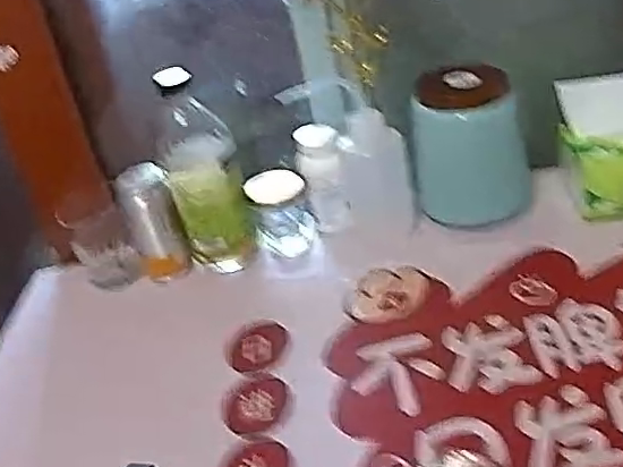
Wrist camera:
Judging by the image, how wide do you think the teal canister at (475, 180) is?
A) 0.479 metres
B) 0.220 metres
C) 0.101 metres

C

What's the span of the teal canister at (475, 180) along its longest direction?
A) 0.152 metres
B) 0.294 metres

A

